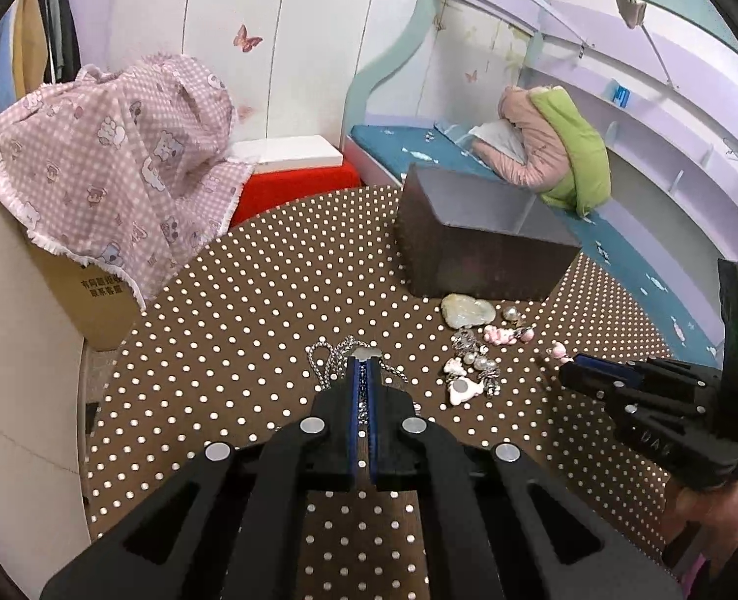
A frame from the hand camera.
Is the spot at (473, 508) in front of the spot at (521, 138), as seen from the camera?

Yes.

Measured from the camera, is the spot at (171, 382) farther than the spot at (282, 42)?

No.

Depth estimate for the spot at (478, 228), please. A rough figure will do. Use a full sentence.

By my estimate, the spot at (478, 228) is 18 cm from the camera.

Checking: how far is the spot at (478, 228) from the spot at (282, 42)? A rough figure will do. Use a full sentence.

The spot at (478, 228) and the spot at (282, 42) sit about 133 cm from each other.

The spot at (374, 59) — depth? A rough figure will do. Use a full sentence.

The estimated depth of the spot at (374, 59) from the camera is 110 cm.

